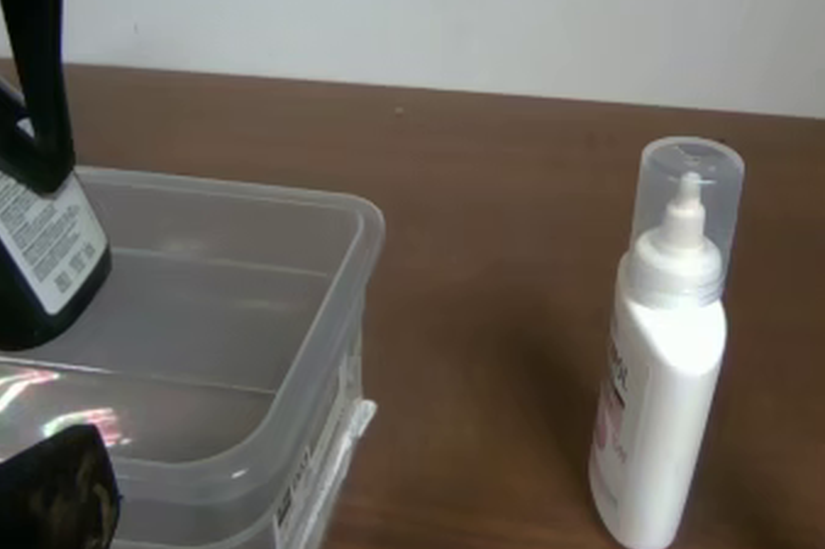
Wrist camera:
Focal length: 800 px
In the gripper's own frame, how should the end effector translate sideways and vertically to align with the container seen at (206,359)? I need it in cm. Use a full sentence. To line the gripper up with the container seen at (206,359) in its own frame, it should move 12.2 cm left and 13.5 cm down.
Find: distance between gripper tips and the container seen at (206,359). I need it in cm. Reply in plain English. Straight-line range from the fingertips to the container seen at (206,359): 26.8 cm.
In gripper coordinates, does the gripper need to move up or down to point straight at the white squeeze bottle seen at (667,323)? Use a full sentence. To aim directly at the white squeeze bottle seen at (667,323), the end effector must shift, in its own frame, down.
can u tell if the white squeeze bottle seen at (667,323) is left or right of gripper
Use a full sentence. The white squeeze bottle seen at (667,323) lies to the gripper's right.
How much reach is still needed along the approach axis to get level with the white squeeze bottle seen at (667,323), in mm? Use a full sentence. Along where the gripper points, the separation between its tips and the white squeeze bottle seen at (667,323) is 125 mm.
